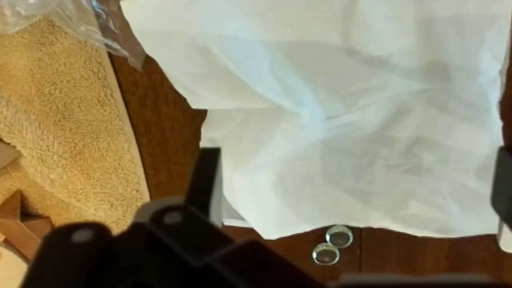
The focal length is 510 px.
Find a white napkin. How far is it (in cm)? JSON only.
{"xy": [331, 40], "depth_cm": 27.6}
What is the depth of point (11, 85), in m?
0.326
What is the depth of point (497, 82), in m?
0.273
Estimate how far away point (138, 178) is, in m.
0.352
